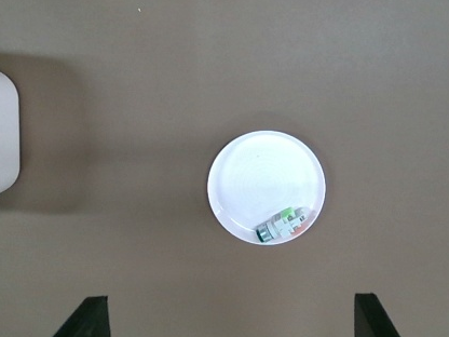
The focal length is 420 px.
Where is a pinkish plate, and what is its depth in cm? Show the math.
Position in the image: (257, 176)
Edges: (207, 188), (325, 188)
Span in the image = 325 - 207 = 118 px
Real span ≈ 18.6 cm
Distance from the camera = focal length × real span / span in the image = 420 × 18.6 / 118 = 66.2 cm
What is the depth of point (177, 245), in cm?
69.5
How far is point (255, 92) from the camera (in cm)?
64.9
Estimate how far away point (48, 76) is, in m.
0.65
